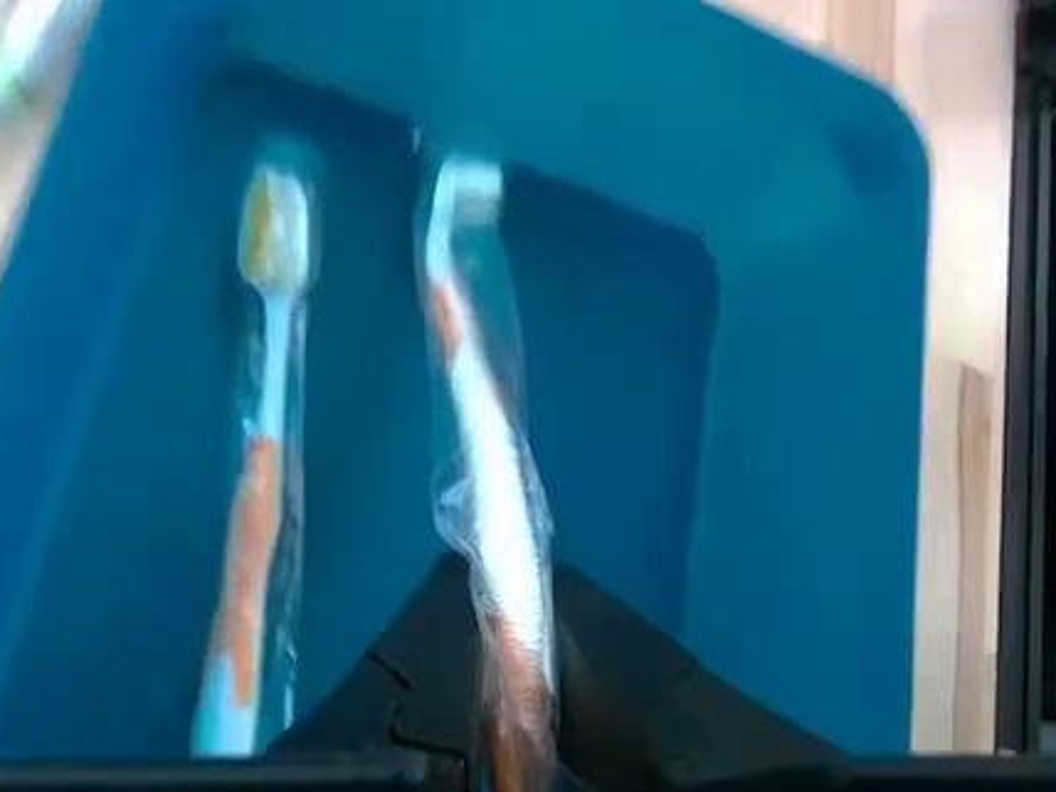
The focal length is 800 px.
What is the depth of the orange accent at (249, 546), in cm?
18.0
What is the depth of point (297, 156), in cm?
20.9
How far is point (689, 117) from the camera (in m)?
0.210
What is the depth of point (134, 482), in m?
0.181
